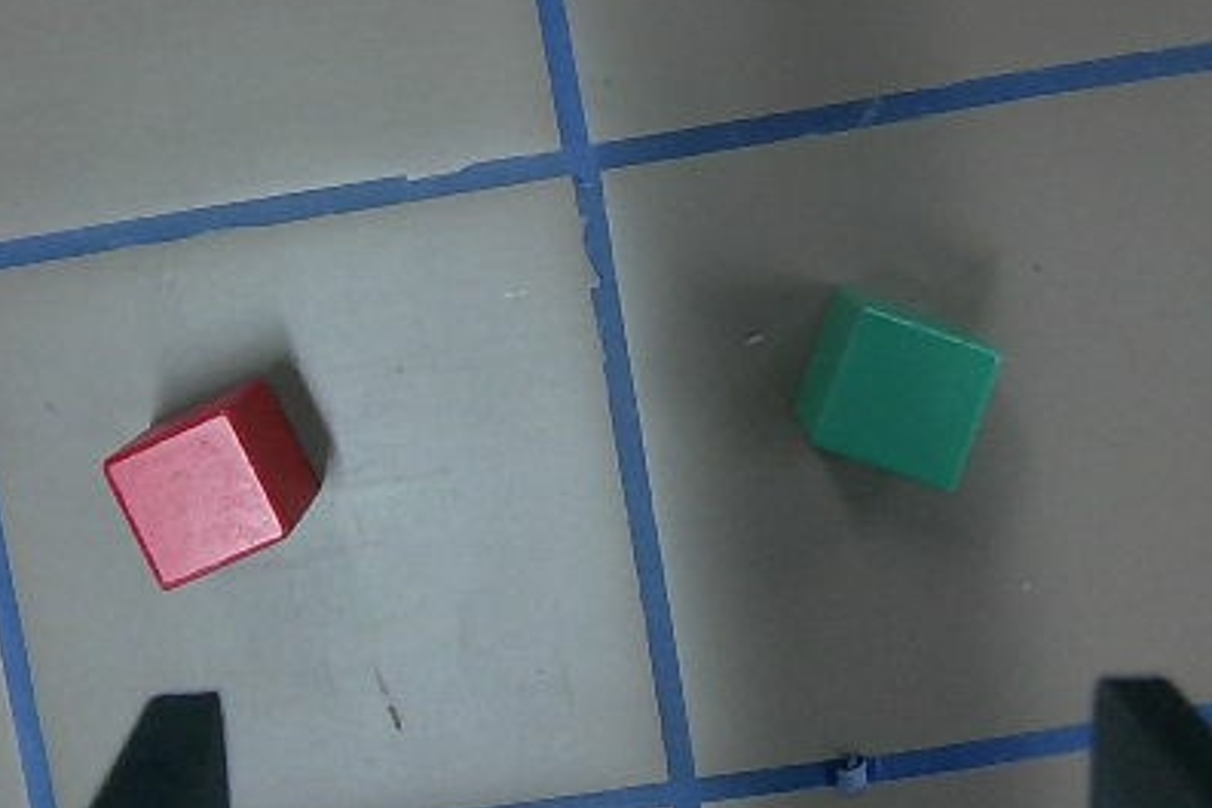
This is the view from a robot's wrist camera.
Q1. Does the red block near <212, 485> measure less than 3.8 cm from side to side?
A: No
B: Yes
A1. A

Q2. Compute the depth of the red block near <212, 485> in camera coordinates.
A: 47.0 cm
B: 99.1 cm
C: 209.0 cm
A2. A

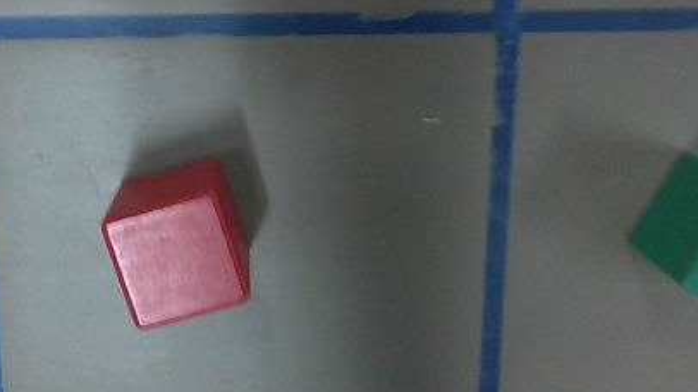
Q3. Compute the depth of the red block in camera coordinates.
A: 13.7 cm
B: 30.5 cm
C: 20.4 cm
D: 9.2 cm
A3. B

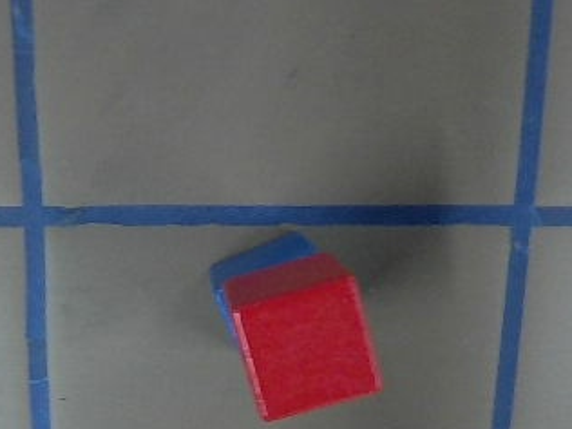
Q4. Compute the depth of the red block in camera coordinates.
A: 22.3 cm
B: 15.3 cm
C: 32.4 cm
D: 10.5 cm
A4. C

